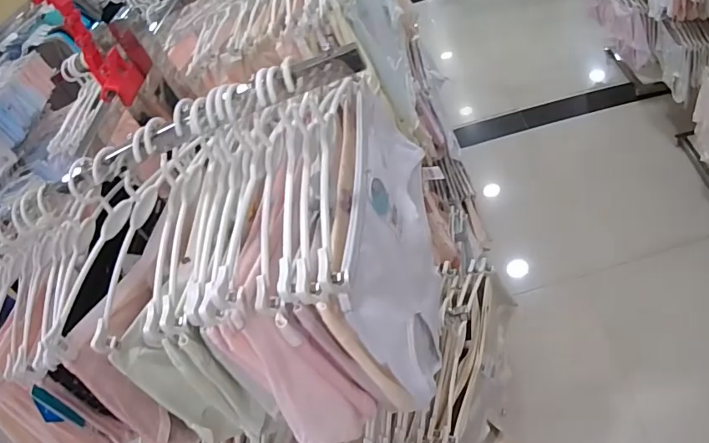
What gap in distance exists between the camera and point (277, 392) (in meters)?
0.35

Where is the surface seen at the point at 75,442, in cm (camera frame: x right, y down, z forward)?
(-32.1, 24.2, 48.2)

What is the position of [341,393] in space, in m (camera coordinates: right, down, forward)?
(-0.011, 0.138, 0.399)

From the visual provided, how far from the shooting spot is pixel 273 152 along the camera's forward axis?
394mm

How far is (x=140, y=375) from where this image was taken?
1.334 ft

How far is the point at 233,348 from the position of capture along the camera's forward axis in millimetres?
334

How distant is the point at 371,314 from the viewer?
14.22 inches

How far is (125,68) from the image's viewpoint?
0.51 meters

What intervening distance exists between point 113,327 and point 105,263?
60 millimetres

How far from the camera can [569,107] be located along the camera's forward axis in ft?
6.82

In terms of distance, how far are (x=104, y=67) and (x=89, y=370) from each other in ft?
1.03

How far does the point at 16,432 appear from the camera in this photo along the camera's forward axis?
45.3 centimetres

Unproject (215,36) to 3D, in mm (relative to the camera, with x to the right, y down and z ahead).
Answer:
(-190, -255, 653)

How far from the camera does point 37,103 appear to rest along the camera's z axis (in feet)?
5.59
